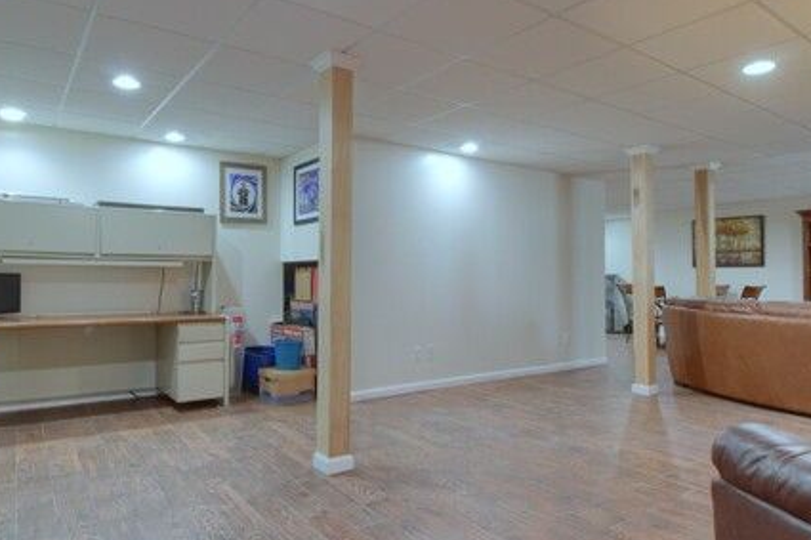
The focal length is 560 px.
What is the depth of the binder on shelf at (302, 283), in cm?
546.5
